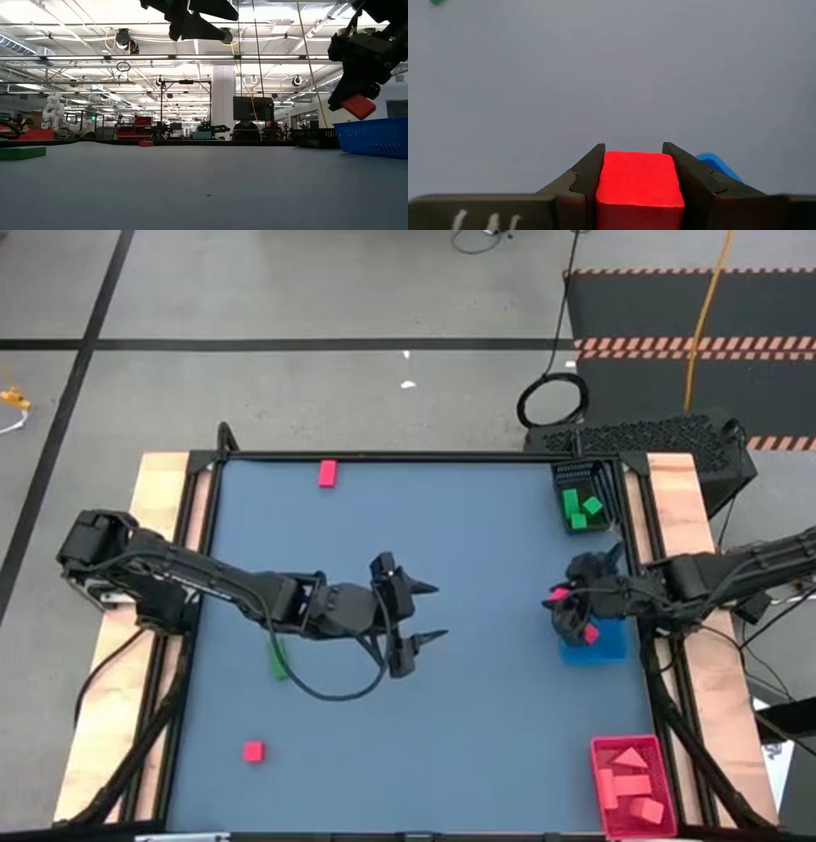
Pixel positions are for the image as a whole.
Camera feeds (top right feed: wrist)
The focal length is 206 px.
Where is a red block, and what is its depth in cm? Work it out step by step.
Location: (639, 185)
Opposite edges: (596, 190), (680, 190)
Apparent span = 680 - 596 = 84 px
Actual span ≈ 2.9 cm
Distance from the camera = focal length × actual span / apparent span = 206 × 2.9 / 84 = 7.1 cm
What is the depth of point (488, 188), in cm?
23.5
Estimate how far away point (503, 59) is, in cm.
29.6
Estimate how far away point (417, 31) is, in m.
0.355
